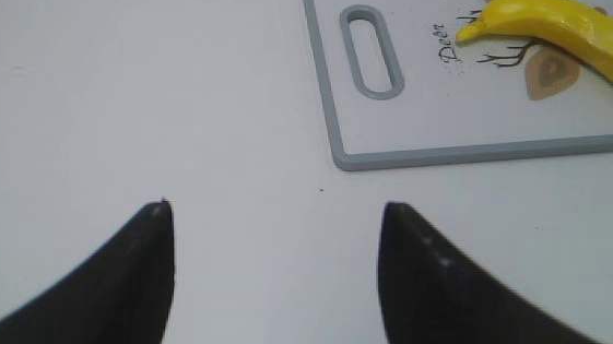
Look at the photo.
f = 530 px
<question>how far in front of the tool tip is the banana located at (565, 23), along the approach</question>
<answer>32.5 cm.</answer>
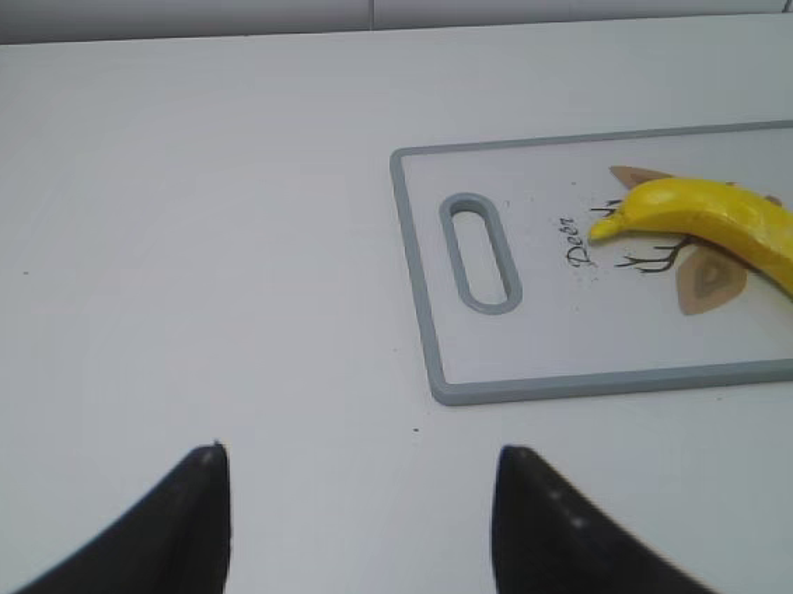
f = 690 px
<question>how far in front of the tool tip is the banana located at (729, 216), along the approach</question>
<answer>32.6 cm.</answer>
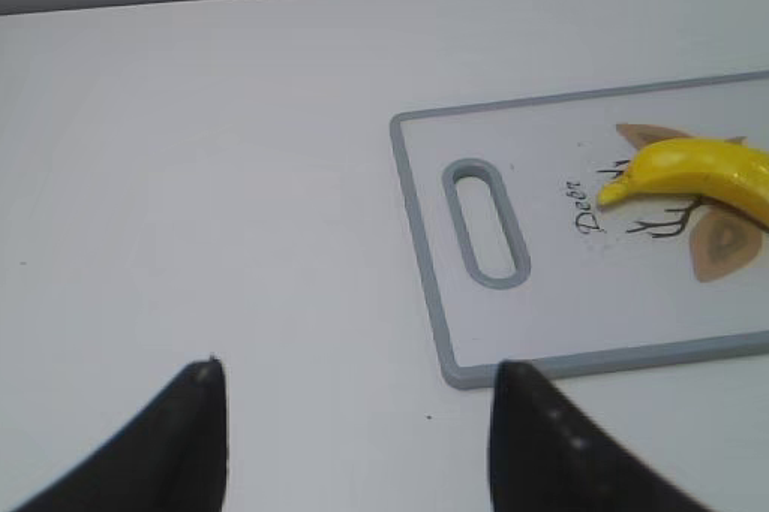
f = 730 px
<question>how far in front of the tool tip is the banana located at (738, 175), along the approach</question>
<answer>33.2 cm.</answer>
